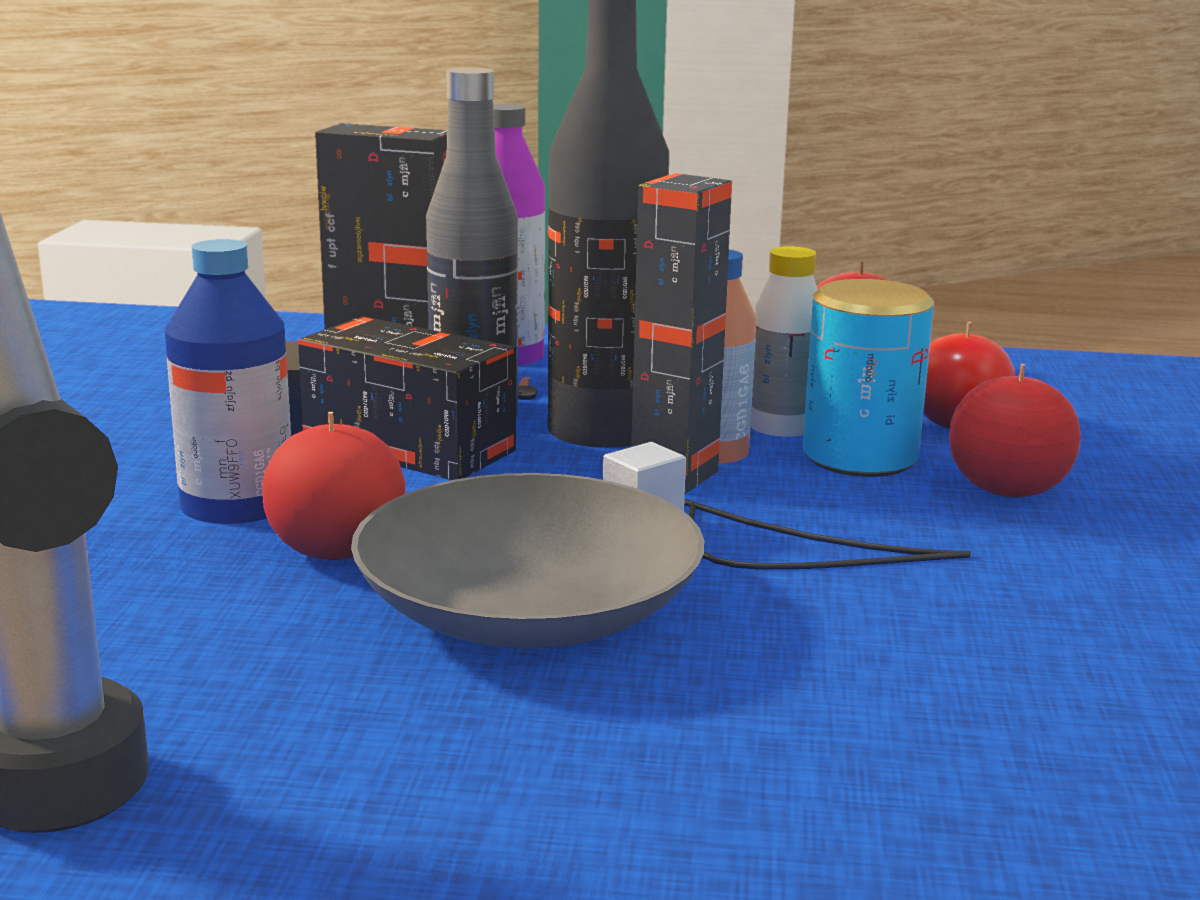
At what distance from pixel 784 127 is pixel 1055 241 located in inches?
72.75

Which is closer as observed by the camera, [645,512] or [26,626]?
[26,626]

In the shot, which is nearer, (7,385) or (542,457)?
(7,385)

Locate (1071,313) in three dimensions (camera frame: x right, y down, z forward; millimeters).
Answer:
(1226, -355, 3980)

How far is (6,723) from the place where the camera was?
1.939 feet

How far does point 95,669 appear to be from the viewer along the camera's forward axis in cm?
60.1

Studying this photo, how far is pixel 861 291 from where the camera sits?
949 mm

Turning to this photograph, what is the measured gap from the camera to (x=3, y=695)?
0.586 meters

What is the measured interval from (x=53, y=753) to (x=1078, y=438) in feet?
1.973

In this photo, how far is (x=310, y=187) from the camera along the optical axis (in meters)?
3.331

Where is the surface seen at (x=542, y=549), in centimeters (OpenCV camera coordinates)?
(-3.1, 5.4, 82.8)

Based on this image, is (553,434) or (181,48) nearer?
(553,434)

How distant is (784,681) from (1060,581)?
196 mm

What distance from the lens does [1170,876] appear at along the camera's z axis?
0.580 metres

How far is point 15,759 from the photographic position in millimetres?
580

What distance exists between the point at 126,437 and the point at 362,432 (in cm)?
25.5

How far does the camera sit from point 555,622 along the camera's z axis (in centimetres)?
68.7
